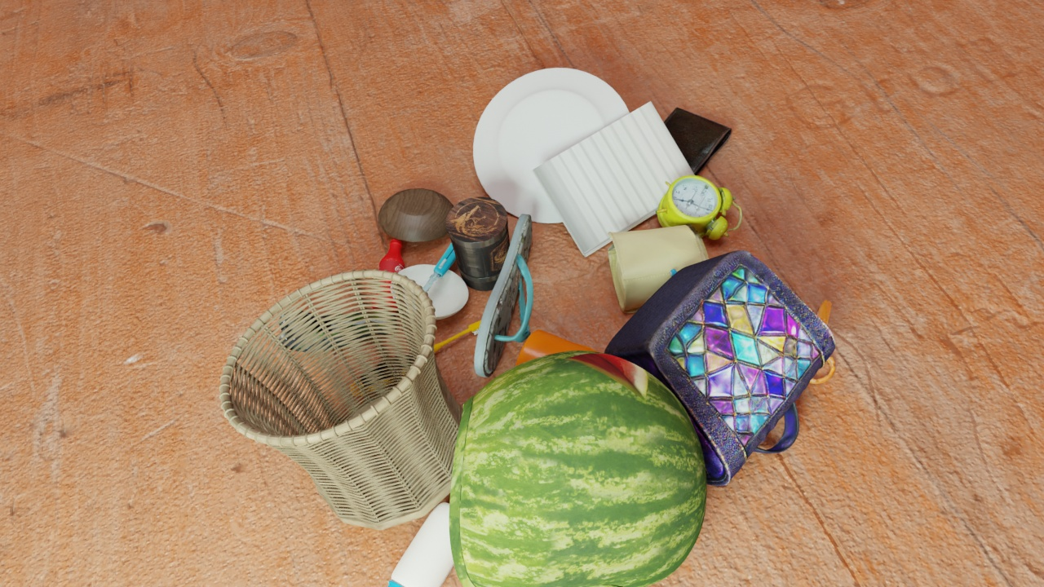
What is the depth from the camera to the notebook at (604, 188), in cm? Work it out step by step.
Edge pixels: (559, 212), (676, 142)
True size across the line of sight ~ 19.5 cm
Apparent size = sqrt((676 - 559)**2 + (212 - 142)**2) = 136 px
Focal length ~ 750 px
Depth = focal length * true size / apparent size = 750 * 19.5 / 136 = 107.5 cm
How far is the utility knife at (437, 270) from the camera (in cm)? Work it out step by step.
Edge pixels: (453, 250), (425, 291)
True size across the line of sight ~ 6.9 cm
Apparent size = sqrt((453 - 425)**2 + (291 - 250)**2) = 50 px
Depth = focal length * true size / apparent size = 750 * 6.9 / 50 = 103.5 cm
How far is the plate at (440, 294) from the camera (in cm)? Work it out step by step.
Edge pixels: (412, 265), (454, 314)
True size across the line of sight ~ 8.7 cm
Apparent size = sqrt((454 - 412)**2 + (314 - 265)**2) = 65 px
Depth = focal length * true size / apparent size = 750 * 8.7 / 65 = 100.4 cm
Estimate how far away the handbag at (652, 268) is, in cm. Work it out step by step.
Edge pixels: (608, 255), (708, 255)
True size across the line of sight ~ 13.3 cm
Apparent size = 708 - 608 = 100 px
Depth = focal length * true size / apparent size = 750 * 13.3 / 100 = 99.8 cm
